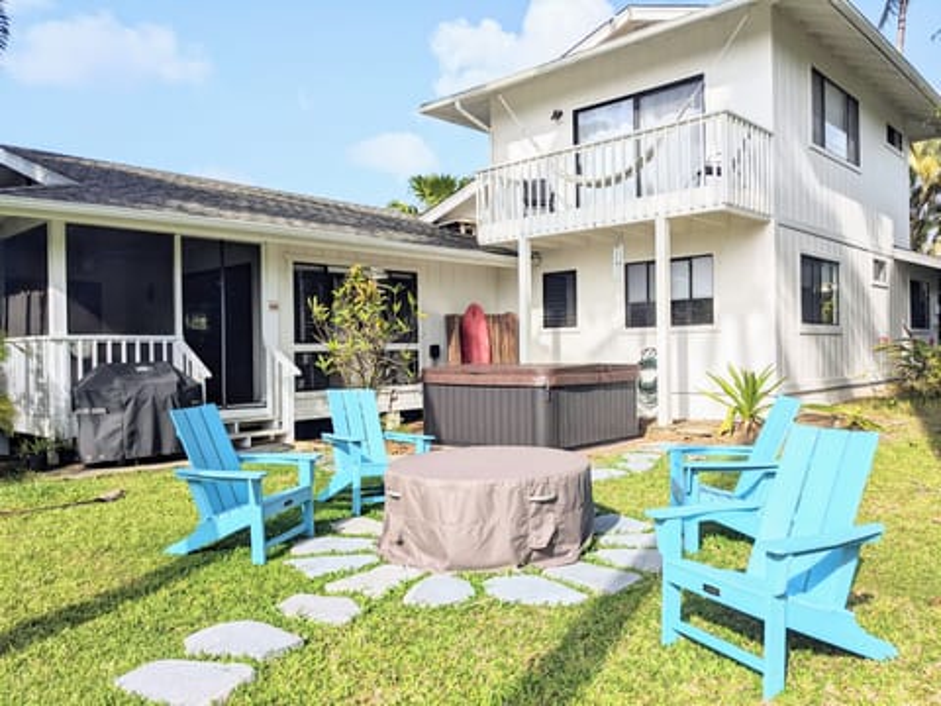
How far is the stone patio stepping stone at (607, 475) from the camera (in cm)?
691.8
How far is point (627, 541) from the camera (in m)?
4.590
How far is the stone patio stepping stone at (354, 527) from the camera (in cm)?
510.5
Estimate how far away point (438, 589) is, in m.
3.701
